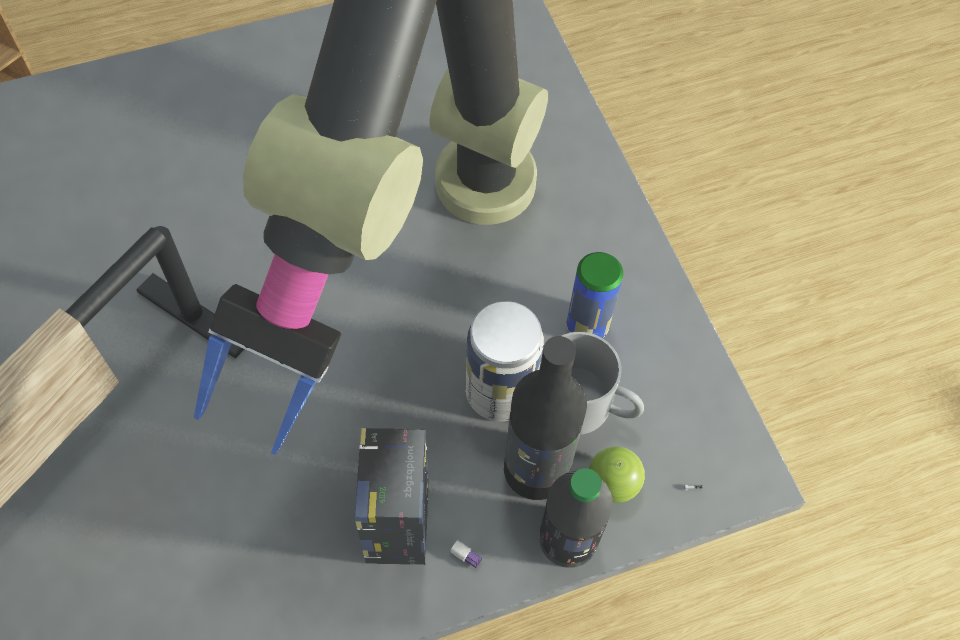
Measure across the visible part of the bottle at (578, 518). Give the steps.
True size ≈ 6.3 cm
Opposite edges: (544, 510), (605, 525)
Apparent size = √((605 - 544)² + (525 - 510)²) = 63 px
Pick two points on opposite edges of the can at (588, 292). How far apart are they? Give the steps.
True size ≈ 5.0 cm
Opposite edges: (573, 289), (616, 298)
Apparent size = √((616 - 573)² + (298 - 289)²) = 44 px
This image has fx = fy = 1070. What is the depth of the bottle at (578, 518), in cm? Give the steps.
Distance = focal length × true size / apparent size = 1070 × 6.3 / 63 = 107.0 cm
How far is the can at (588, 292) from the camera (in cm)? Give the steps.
Distance = focal length × true size / apparent size = 1070 × 5.0 / 44 = 121.6 cm
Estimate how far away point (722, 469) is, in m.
1.247
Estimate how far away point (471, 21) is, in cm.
105.3
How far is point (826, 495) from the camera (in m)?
2.221
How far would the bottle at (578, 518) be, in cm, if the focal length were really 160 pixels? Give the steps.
Distance = focal length × true size / apparent size = 160 × 6.3 / 63 = 16.0 cm
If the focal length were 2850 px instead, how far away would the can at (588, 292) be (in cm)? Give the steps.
Distance = focal length × true size / apparent size = 2850 × 5.0 / 44 = 323.9 cm
